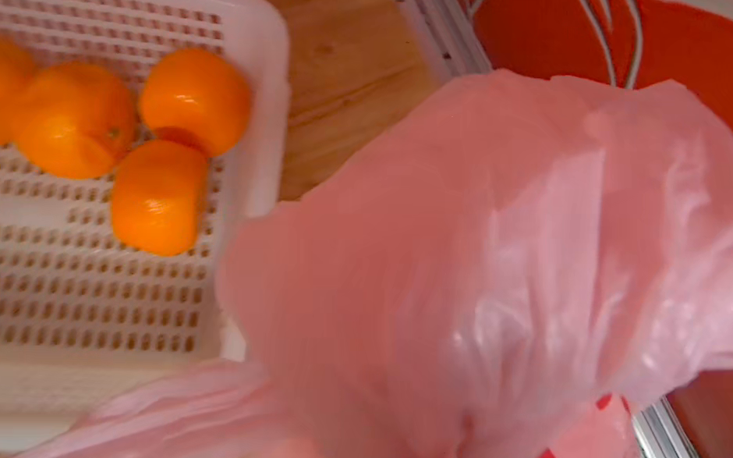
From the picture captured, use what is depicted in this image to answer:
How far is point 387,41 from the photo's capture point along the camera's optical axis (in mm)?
488

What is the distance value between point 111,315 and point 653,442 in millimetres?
448

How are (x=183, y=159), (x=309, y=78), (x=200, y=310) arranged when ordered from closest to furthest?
(x=183, y=159), (x=200, y=310), (x=309, y=78)

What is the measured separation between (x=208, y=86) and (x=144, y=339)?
0.174 metres

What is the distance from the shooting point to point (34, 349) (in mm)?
389

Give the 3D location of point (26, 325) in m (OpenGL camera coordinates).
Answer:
(-0.228, -0.059, -0.394)

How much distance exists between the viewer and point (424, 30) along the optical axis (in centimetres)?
51.4

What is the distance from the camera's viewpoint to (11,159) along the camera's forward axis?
422mm

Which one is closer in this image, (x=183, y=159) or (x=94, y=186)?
(x=183, y=159)

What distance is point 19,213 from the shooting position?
1.352 ft

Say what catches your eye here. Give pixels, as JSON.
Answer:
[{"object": "pink printed plastic bag", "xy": [500, 241]}]

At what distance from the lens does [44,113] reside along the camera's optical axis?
0.359m

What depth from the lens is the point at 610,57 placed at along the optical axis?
0.354m

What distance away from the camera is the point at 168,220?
35.8 cm

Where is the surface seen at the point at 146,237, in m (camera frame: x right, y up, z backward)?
(-0.141, -0.003, -0.363)

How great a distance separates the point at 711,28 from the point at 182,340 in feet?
1.292

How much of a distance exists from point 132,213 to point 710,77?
369 mm

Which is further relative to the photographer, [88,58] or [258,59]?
[88,58]
